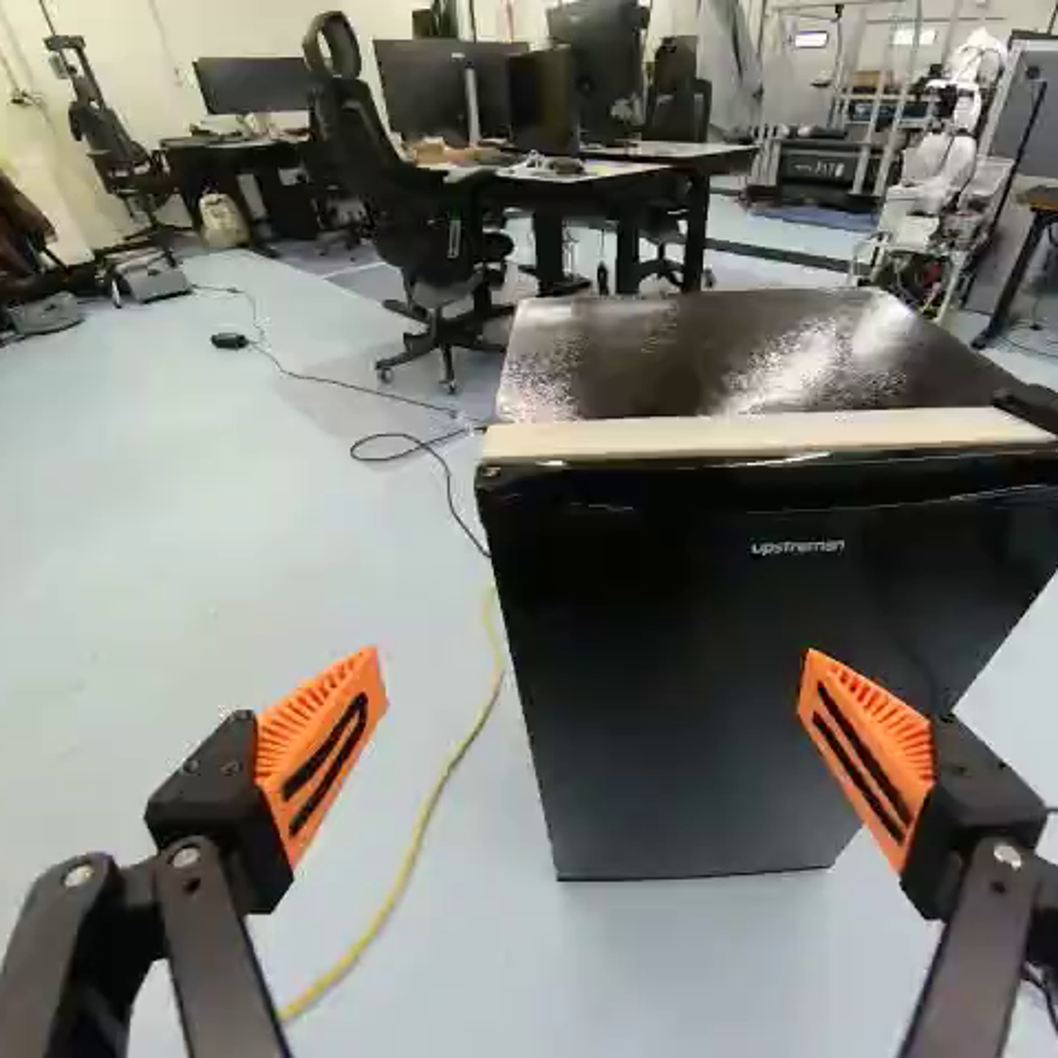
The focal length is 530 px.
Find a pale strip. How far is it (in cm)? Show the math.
Pixel: (770, 433)
Edge pixels: (479, 446), (1034, 426)
Apparent span = sqrt((1034 - 479)^2 + (446 - 426)^2) = 555 px
Actual span ≈ 42.3 cm
Depth = focal length * actual span / apparent span = 530 * 42.3 / 555 = 40.4 cm
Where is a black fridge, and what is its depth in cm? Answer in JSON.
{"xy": [704, 686], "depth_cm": 51.7}
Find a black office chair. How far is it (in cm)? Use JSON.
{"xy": [419, 210], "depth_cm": 183.1}
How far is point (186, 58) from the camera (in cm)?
389.3
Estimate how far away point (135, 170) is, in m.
4.495
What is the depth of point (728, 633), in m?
0.463
